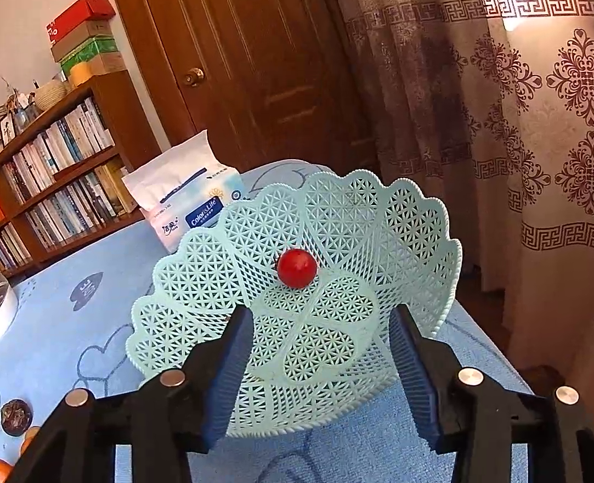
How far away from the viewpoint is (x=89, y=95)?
956 millimetres

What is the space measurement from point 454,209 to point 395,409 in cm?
81.6

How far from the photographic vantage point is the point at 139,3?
93.2 centimetres

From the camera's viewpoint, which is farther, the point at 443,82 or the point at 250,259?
the point at 443,82

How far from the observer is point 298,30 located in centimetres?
101.1

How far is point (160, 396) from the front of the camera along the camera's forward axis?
0.071 m

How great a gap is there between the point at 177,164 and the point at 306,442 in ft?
1.151

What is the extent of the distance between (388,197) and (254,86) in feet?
3.461

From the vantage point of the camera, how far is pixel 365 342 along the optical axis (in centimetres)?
19.9

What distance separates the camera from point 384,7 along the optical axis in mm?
622

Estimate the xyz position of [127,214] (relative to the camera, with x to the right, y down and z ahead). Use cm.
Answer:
(-65.8, -9.7, 119.0)

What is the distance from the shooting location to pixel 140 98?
1.133m

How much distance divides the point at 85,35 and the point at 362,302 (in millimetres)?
1276

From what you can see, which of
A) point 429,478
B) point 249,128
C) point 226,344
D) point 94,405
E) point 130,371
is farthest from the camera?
point 249,128

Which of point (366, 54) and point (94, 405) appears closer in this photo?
point (94, 405)

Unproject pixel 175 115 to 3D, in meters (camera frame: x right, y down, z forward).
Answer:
(-0.476, -0.479, 1.180)

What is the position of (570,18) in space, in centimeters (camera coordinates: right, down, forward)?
(36.6, -30.2, 26.5)

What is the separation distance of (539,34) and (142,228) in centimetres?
64.1

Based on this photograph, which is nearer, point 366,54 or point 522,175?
point 522,175

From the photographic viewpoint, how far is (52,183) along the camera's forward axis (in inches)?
43.45

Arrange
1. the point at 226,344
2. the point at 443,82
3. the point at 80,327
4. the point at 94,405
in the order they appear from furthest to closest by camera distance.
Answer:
1. the point at 443,82
2. the point at 80,327
3. the point at 226,344
4. the point at 94,405

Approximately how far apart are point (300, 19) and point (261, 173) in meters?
0.846

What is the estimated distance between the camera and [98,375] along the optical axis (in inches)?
9.73
